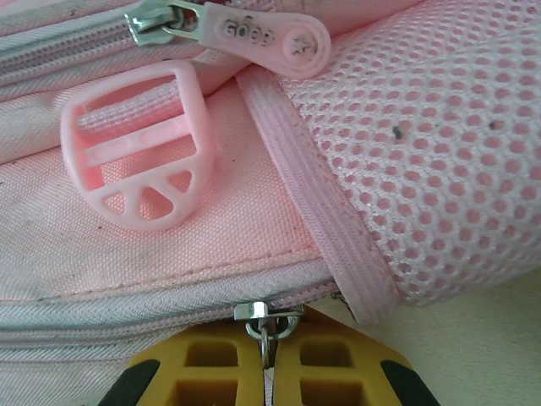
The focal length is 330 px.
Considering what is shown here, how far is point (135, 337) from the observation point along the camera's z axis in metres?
0.077

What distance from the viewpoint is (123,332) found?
7.6 centimetres

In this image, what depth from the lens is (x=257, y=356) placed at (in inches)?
2.58

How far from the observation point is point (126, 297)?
0.075 meters

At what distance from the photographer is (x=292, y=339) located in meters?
0.071

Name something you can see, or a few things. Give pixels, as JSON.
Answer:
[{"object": "metal zip ring", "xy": [265, 320]}]

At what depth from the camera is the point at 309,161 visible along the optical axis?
0.261 feet

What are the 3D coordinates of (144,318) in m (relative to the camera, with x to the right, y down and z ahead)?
(-0.029, 0.026, 0.074)

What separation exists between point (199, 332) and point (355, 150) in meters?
0.055

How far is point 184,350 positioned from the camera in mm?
67

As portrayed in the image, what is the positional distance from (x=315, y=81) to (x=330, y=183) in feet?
0.098

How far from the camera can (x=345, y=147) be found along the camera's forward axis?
0.078 metres

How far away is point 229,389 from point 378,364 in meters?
0.028

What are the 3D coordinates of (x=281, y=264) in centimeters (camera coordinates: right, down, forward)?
(0.2, 1.4, 7.4)
